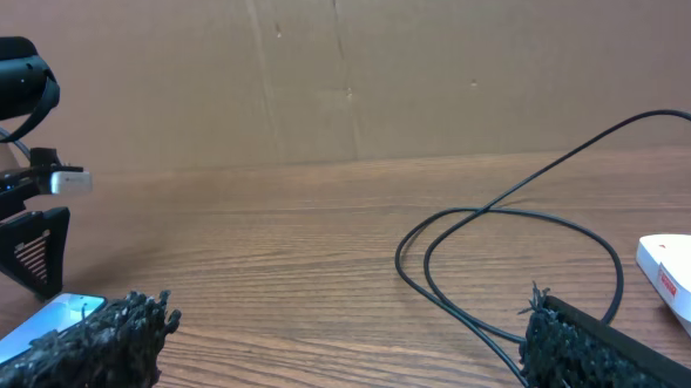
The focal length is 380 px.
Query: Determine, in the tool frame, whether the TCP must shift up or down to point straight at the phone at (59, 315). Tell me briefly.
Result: Move the gripper down.
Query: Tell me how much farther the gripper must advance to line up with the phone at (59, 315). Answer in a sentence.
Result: The gripper's remaining advance to be level with the phone at (59, 315) is 22.6 centimetres.
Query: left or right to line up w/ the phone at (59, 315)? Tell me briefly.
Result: The phone at (59, 315) lies to the gripper's left.
